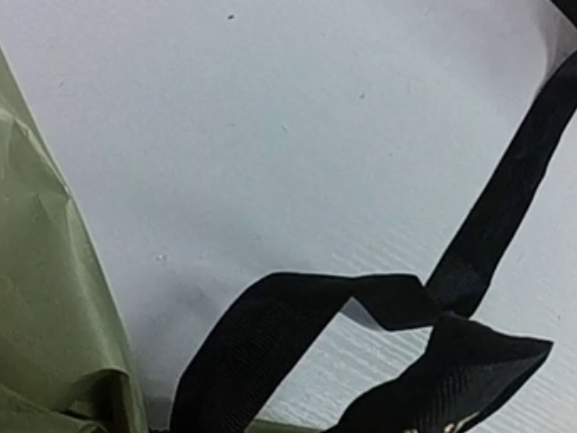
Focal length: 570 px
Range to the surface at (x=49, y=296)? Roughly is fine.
0.11 m
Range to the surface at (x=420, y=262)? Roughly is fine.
0.24 m
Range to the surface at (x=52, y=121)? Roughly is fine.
0.21 m
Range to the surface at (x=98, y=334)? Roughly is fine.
0.12 m
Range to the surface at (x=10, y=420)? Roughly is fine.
0.11 m
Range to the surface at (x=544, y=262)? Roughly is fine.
0.26 m
